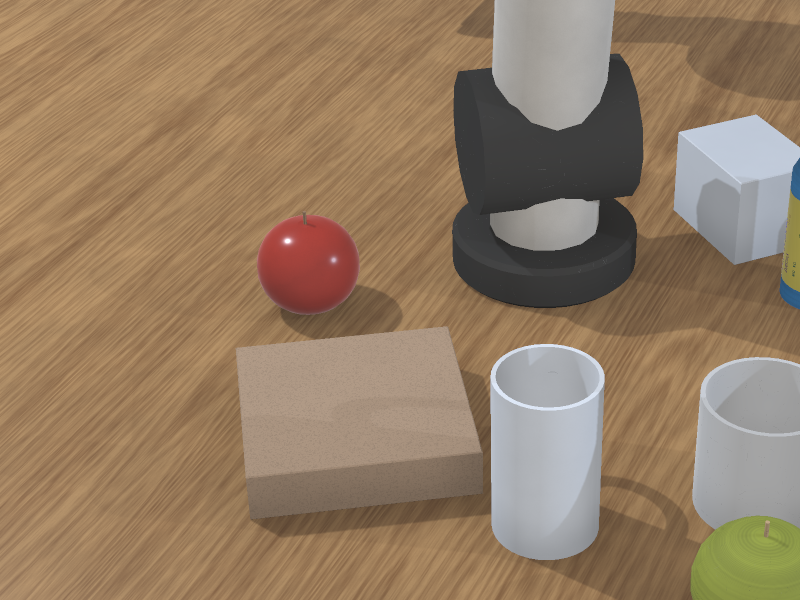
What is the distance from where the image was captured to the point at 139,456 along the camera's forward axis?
3.636ft

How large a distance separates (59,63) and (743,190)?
73.9 cm

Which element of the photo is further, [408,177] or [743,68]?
[743,68]

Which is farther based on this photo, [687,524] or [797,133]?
[797,133]

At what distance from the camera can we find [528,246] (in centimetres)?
124.6

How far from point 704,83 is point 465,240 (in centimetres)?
41.0

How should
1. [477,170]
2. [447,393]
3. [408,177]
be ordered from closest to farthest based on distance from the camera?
[447,393], [477,170], [408,177]

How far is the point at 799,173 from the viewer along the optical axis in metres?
1.18

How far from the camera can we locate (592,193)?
1.22 m

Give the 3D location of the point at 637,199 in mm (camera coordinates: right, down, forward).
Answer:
(199, -84, 1375)

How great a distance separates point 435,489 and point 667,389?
0.20 meters

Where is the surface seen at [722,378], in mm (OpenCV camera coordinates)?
(203, 49, 1032)

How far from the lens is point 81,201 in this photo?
1407 millimetres

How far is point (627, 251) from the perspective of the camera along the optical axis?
1249 millimetres

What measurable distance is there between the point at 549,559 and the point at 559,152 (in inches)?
12.68

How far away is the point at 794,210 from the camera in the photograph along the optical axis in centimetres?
119.6

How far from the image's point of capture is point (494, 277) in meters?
1.24
